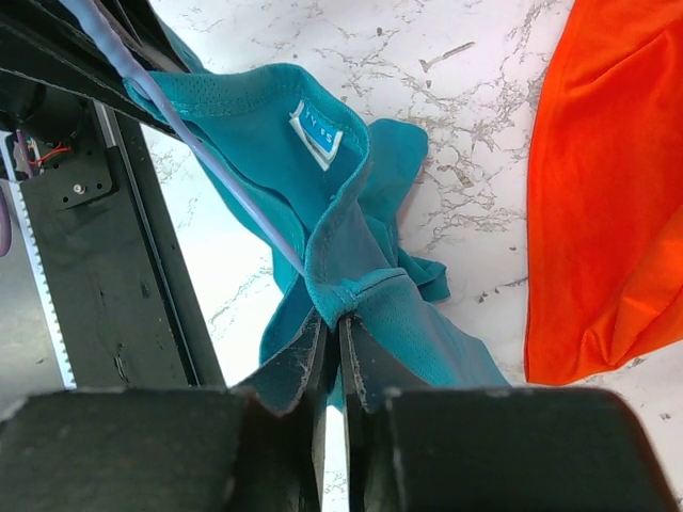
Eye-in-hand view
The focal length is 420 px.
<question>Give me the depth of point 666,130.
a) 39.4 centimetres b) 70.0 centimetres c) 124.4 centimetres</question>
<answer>a</answer>
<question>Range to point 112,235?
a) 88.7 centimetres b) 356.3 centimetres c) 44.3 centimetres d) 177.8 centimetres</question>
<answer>c</answer>
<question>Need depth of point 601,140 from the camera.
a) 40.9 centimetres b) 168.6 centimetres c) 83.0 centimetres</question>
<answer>a</answer>
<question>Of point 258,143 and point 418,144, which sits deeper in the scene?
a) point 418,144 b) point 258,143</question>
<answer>a</answer>
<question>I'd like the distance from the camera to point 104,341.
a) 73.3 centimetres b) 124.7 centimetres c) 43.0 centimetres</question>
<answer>c</answer>
